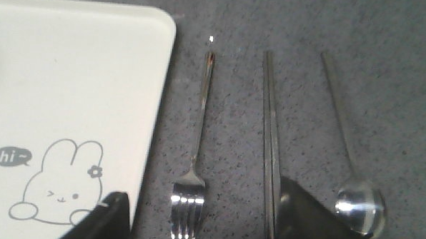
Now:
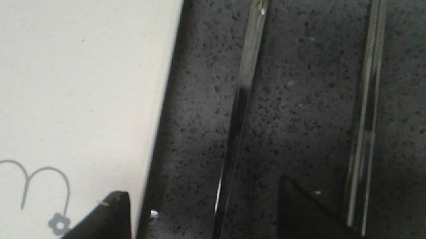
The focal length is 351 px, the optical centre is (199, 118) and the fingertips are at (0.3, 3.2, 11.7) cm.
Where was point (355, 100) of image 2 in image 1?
[263, 100]
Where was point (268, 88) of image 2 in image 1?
[217, 97]
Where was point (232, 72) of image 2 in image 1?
[197, 91]
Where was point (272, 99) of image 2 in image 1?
[220, 102]
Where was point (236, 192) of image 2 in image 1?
[204, 148]
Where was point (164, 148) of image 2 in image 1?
[160, 128]
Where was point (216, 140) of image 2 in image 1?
[190, 123]
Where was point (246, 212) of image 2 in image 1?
[211, 158]
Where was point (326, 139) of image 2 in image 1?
[251, 118]
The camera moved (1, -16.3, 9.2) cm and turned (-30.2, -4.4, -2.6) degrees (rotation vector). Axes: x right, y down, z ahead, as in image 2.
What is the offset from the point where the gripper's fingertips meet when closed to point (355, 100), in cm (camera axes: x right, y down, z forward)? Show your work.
Same point in image 1: (263, 100)
Lens distortion: small
With the camera's turn undone = (263, 100) rotated by (30.2, 4.4, 2.6) degrees = (313, -109)
Disparity in y = -109 - 100 = -209 px
Pixels from centre = -109 - 118 = -227 px
Depth = (focal length * move down - pixels from centre * move ahead) / disparity = (351 * (-16.3) - (-227) * 9.2) / (-209) = (-5721.3 - (-2088.4)) / (-209) = -3632.9 / (-209) = 17.4 cm
Right of the camera = (x - centre x) * depth / focal length = (355 - 199) * 17.4 / 351 = 7.7 cm
Down from the camera = (y - centre y) * depth / focal length = (100 - 118) * 17.4 / 351 = -0.9 cm
Offset = (right, down, depth) - fingertips = (7.7, -0.9, 17.4) - (0.3, 3.2, 11.7) = (7.4, -4.1, 5.7) cm
If I closed now, would that point be between the fingertips? no
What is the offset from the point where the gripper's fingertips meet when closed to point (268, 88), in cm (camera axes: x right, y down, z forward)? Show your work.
Same point in image 1: (217, 97)
Lens distortion: small
With the camera's turn undone = (217, 97) rotated by (30.2, 4.4, 2.6) degrees = (257, -115)
Disparity in y = -115 - 88 = -203 px
Pixels from centre = -115 - 118 = -233 px
Depth = (focal length * move down - pixels from centre * move ahead) / disparity = (351 * (-16.3) - (-233) * 9.2) / (-203) = (-5721.3 - (-2143.6)) / (-203) = -3577.7 / (-203) = 17.6 cm
Right of the camera = (x - centre x) * depth / focal length = (268 - 199) * 17.6 / 351 = 3.5 cm
Down from the camera = (y - centre y) * depth / focal length = (88 - 118) * 17.6 / 351 = -1.5 cm
Offset = (right, down, depth) - fingertips = (3.5, -1.5, 17.6) - (0.3, 3.2, 11.7) = (3.2, -4.7, 5.9) cm
If I closed now, would that point be between the fingertips? no
